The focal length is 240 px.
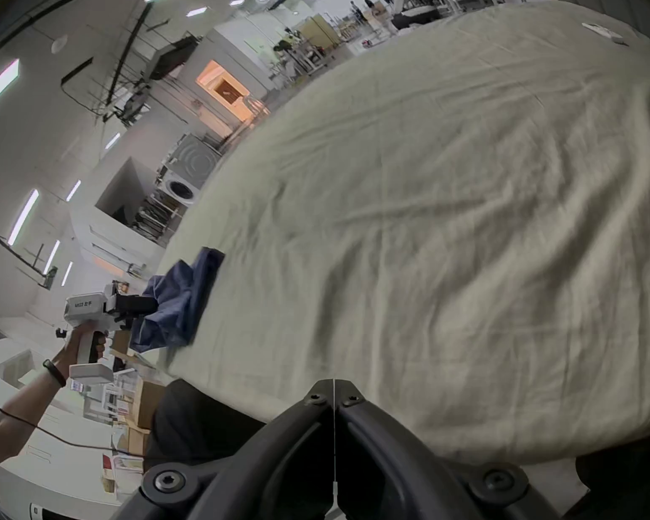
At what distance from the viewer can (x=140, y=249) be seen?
5574 millimetres

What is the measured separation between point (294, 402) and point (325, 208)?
0.20 m

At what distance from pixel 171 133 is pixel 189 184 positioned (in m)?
5.84

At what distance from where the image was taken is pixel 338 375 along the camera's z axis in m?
0.16

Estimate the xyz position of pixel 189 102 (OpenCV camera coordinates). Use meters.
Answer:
(-4.165, -4.923, 5.630)

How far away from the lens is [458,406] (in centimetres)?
10.0

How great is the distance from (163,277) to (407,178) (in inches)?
18.37

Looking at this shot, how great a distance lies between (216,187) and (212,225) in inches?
12.68

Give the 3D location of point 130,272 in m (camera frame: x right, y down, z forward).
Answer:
(-5.802, 0.245, 5.607)

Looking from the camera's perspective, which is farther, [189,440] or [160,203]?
[160,203]

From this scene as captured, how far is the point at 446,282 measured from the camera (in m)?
0.14

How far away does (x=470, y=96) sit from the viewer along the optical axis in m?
0.21

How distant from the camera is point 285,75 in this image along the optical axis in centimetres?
507.8

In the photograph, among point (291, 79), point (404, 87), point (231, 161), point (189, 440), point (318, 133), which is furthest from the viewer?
point (291, 79)

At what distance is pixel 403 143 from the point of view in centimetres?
24.2

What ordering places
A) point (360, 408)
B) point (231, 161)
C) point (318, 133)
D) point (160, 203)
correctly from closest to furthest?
point (360, 408) < point (318, 133) < point (231, 161) < point (160, 203)

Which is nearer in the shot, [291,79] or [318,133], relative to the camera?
[318,133]

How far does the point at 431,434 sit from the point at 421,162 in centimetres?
22.6

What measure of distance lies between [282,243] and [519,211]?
0.799 ft

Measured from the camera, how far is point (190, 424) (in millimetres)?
208

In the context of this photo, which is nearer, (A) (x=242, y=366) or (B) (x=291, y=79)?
(A) (x=242, y=366)

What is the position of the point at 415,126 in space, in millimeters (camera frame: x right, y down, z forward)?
(105, -160, 244)

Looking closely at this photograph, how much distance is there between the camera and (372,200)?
225mm
